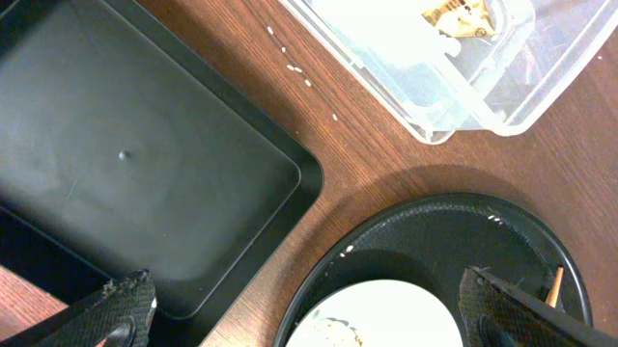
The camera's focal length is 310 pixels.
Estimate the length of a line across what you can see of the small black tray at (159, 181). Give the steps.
Real span ≈ 19.3 cm
Edges: (21, 275), (196, 56)
Apparent span = √((196 − 21)² + (275 − 56)²) = 280 px
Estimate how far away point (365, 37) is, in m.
0.274
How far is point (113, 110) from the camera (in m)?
0.243
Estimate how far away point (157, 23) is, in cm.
22.6
